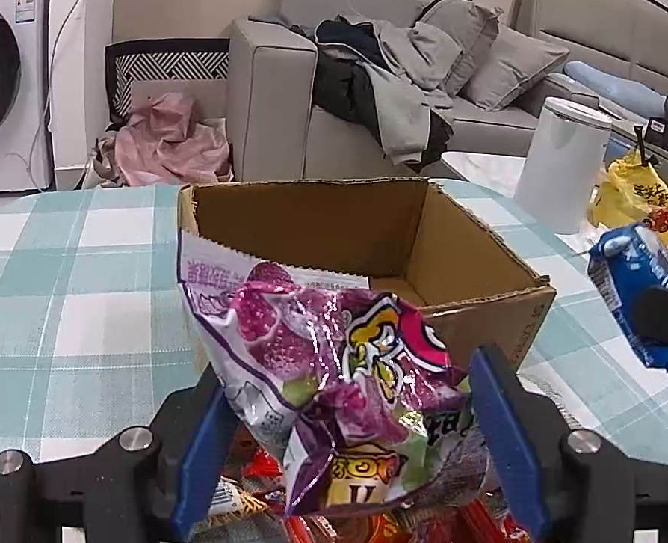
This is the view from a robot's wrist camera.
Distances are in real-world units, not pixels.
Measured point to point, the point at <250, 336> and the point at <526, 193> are 117.3 centimetres apart.
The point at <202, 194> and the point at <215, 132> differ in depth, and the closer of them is the point at <202, 194>.
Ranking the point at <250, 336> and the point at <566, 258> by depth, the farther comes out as the point at <566, 258>.
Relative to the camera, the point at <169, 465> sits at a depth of 7.4 centimetres.
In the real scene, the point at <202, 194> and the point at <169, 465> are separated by 39.0 centimetres, point to point.
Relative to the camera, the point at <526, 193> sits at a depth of 112.8 centimetres.
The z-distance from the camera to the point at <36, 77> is 158.8 centimetres.
